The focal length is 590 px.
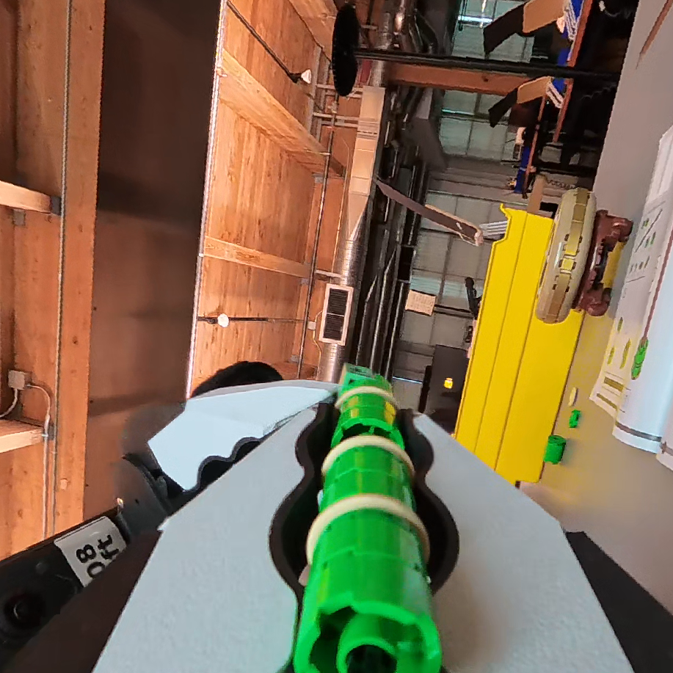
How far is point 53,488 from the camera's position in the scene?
353.5 cm

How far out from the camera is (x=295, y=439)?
0.380 feet

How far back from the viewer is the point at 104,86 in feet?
11.13

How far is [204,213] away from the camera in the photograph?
129.99 inches

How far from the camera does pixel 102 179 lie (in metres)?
3.42

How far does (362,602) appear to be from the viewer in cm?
6.2

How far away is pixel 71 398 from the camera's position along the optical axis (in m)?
3.50

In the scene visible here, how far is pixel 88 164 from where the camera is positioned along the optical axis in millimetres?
3431
